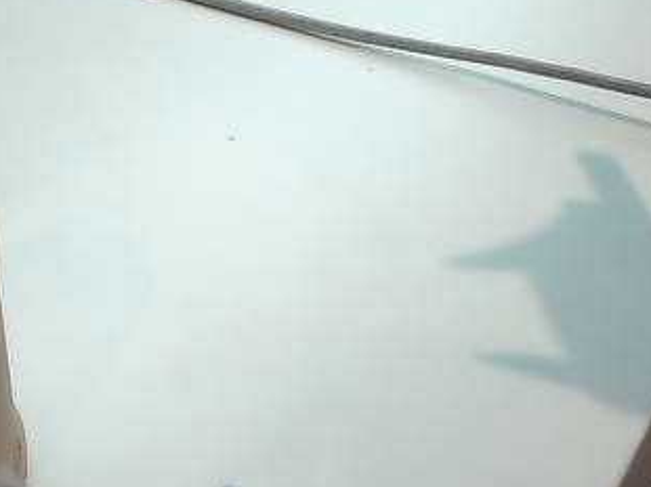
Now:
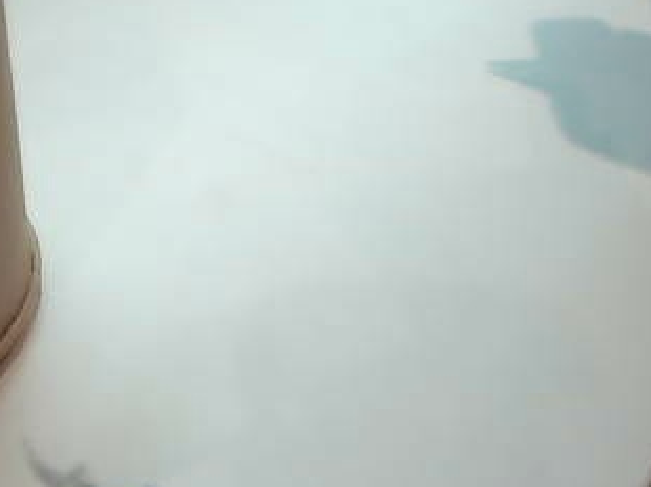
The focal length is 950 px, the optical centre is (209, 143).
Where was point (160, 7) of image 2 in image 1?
[134, 185]
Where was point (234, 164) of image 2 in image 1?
[195, 341]
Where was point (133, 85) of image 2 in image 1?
[109, 265]
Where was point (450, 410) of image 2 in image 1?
out of view
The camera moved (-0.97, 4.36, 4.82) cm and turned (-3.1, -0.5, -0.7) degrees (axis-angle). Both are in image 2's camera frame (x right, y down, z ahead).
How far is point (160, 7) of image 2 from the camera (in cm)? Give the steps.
Match in image 1: (134, 185)
Lens distortion: small
With the camera's turn undone = (134, 185) rotated by (3.1, 0.5, 0.7) degrees = (142, 133)
Shift in y = 133 - 7 = 126 px
Pixels from centre = 133 - 143 = -10 px
Depth = (focal length * move down - pixels from centre * move ahead) / shift = (950 * 4.36 - (-10) * 4.82) / 126 = (4142 - (-48.2)) / 126 = 4190.2 / 126 = 33.3 cm
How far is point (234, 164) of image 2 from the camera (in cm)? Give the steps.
Match in image 1: (195, 341)
Lens distortion: small
With the camera's turn undone = (195, 341) rotated by (3.1, 0.5, 0.7) degrees = (201, 288)
Shift in y = 288 - 164 = 124 px
Pixels from centre = 288 - 143 = 145 px
Depth = (focal length * move down - pixels from centre * move ahead) / shift = (950 * 4.36 - 145 * 4.82) / 124 = (4142 - 698.9) / 124 = 3443.1 / 124 = 27.8 cm
